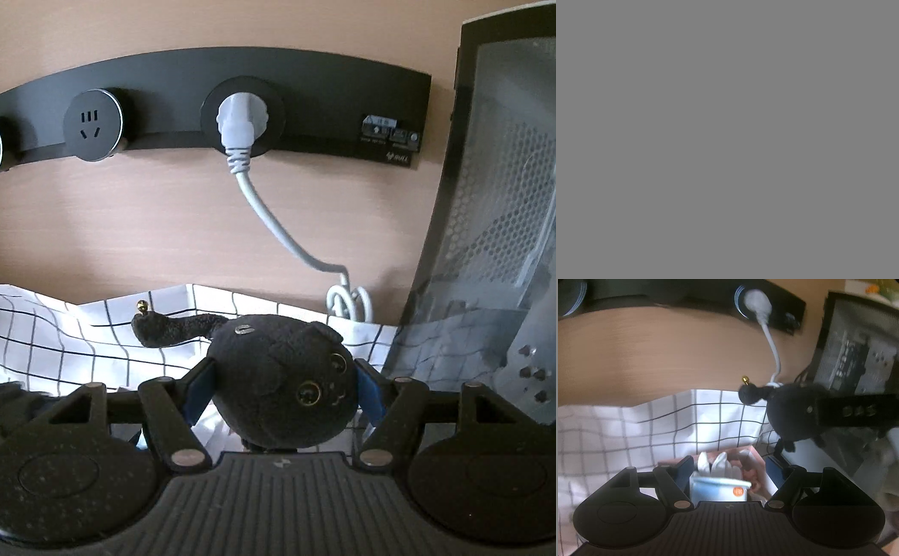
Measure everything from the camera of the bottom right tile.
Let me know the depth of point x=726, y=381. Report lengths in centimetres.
approximately 30.0 centimetres

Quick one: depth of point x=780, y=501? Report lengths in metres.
approximately 0.064 metres

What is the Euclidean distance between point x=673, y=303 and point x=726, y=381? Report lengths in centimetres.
approximately 17.6 centimetres

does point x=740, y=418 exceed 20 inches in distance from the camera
no

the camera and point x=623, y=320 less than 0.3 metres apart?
yes

